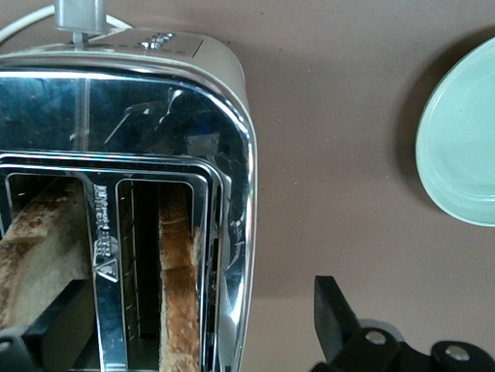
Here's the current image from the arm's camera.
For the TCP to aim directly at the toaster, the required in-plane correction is 3.4cm to the left and 7.6cm up.
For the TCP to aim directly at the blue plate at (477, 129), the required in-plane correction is 24.8cm to the right and 5.9cm up.
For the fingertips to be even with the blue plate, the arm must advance 20.0cm.
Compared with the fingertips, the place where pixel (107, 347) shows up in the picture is lower.
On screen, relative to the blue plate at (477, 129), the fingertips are lower.
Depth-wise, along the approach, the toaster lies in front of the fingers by 0.7cm.
